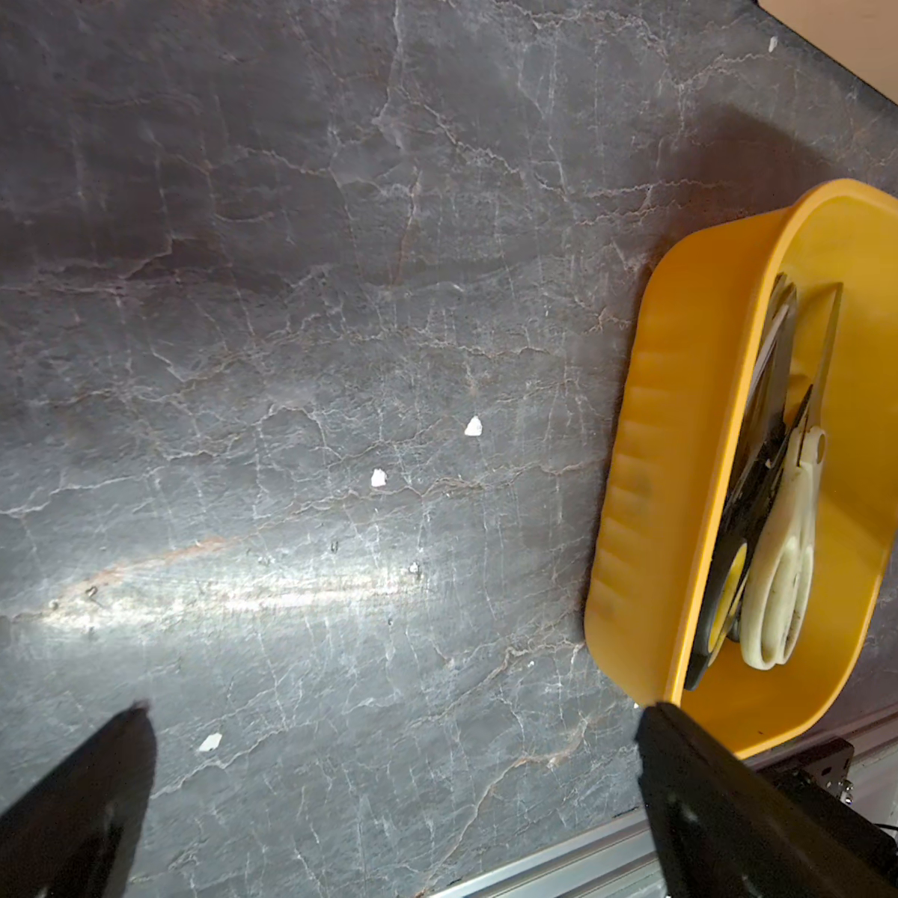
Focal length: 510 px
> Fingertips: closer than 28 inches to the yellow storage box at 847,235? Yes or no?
Yes
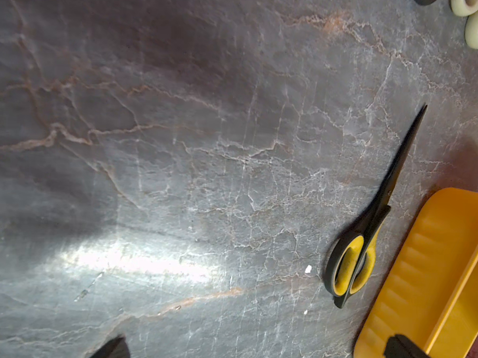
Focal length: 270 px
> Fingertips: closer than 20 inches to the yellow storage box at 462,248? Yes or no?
Yes
